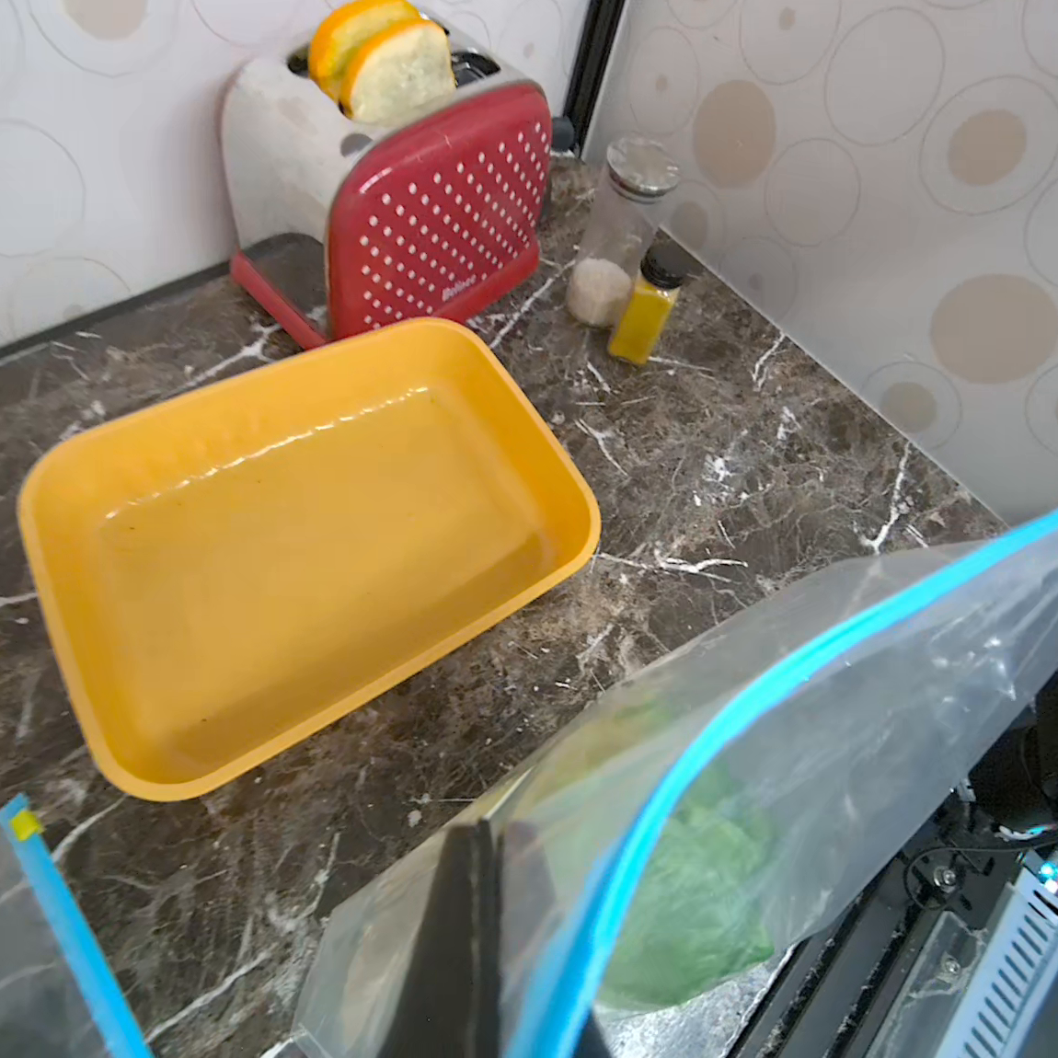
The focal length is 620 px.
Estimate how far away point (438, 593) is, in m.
0.483
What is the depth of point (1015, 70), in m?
0.512
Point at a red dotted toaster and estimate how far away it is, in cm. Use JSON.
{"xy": [388, 220], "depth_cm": 46.0}
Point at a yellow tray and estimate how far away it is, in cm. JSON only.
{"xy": [284, 534], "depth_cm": 48.4}
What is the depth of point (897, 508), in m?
0.604
